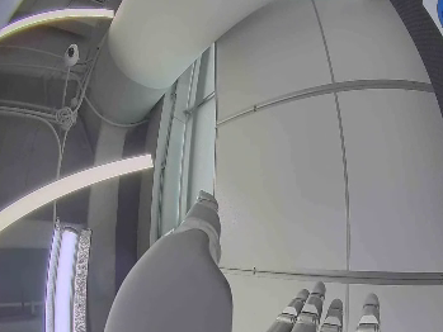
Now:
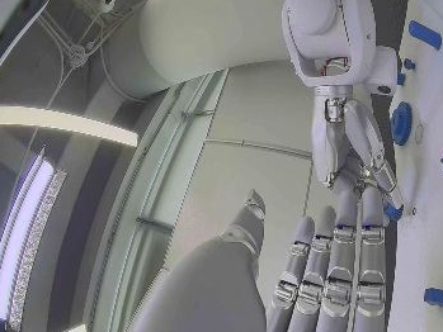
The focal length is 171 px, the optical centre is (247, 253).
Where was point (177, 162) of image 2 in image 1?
[196, 160]
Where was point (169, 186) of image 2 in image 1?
[197, 186]
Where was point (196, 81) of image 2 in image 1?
[187, 74]
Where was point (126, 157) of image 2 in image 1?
[148, 182]
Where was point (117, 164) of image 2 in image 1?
[141, 192]
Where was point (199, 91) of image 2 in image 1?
[194, 81]
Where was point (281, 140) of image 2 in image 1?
[294, 86]
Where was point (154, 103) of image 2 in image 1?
[155, 117]
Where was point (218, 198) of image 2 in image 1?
[249, 175]
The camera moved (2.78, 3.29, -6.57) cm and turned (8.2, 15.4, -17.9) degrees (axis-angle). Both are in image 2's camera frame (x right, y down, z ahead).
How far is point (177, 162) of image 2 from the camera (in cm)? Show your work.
Match in image 1: (196, 160)
Lens distortion: too large to triangulate
Depth by eye ~ 180.9 cm
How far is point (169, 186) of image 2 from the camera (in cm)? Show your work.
Match in image 1: (197, 186)
Lens distortion: too large to triangulate
Depth by eye ~ 178.0 cm
